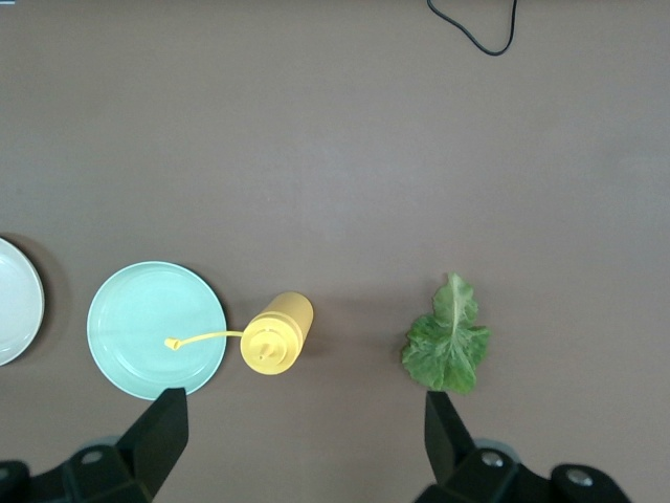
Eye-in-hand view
Can you see if the green lettuce leaf seen at x=443, y=353 is left of the fingertips?
a) No b) Yes
a) No
What's the along-axis gap between the gripper tips and the green lettuce leaf seen at x=443, y=353?
a) 387 mm b) 550 mm
a) 387 mm
